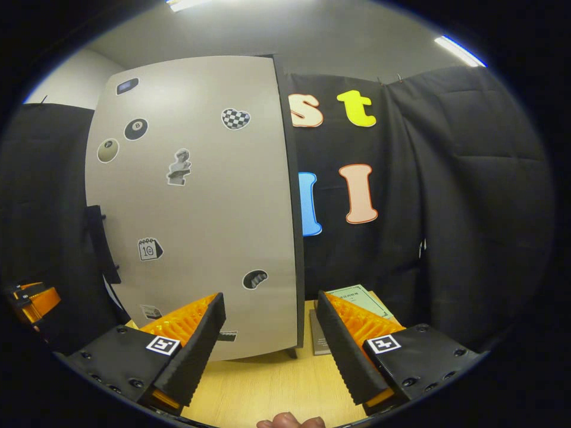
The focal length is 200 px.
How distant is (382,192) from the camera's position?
34.01 inches

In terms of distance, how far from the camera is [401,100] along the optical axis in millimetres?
741

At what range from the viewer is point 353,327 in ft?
0.29

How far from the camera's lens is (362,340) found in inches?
2.88

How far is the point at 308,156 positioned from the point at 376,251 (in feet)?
2.08

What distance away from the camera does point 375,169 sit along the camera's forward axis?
2.824ft

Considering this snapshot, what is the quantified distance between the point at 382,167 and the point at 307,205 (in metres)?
0.46

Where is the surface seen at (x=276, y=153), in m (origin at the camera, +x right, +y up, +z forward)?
(-0.013, 0.117, 0.307)

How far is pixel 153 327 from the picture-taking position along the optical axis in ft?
0.24

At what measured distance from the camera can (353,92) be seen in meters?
0.84

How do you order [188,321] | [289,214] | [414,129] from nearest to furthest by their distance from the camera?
1. [188,321]
2. [289,214]
3. [414,129]

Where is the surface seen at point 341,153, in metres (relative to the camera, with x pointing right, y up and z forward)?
(0.275, 0.335, 0.853)

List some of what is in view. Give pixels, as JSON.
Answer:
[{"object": "door", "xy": [198, 208]}]

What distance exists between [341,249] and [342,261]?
0.249ft

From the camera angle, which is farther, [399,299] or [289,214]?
[399,299]

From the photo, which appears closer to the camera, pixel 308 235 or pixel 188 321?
pixel 188 321

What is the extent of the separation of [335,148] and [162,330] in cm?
94.7

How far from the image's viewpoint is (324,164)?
2.790ft
